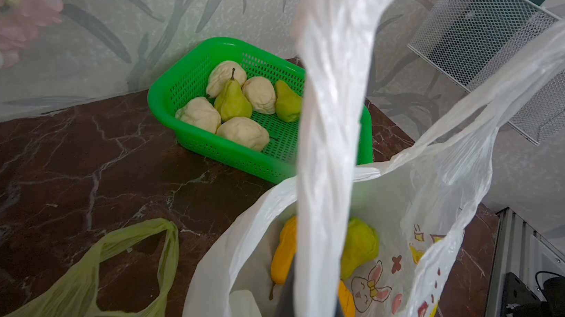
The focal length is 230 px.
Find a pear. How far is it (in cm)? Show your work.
Position in the image: (289, 102)
Endpoints: (288, 85), (288, 121)
Span in the image = 121 − 85 = 36 px
Physical span ≈ 7.5 cm
Depth = focal length × physical span / span in the image = 230 × 7.5 / 36 = 47.9 cm
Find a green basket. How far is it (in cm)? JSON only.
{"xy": [181, 84], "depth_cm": 40.1}
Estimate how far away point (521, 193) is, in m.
0.625
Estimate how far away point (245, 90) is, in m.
0.483
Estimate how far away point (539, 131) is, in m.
0.514
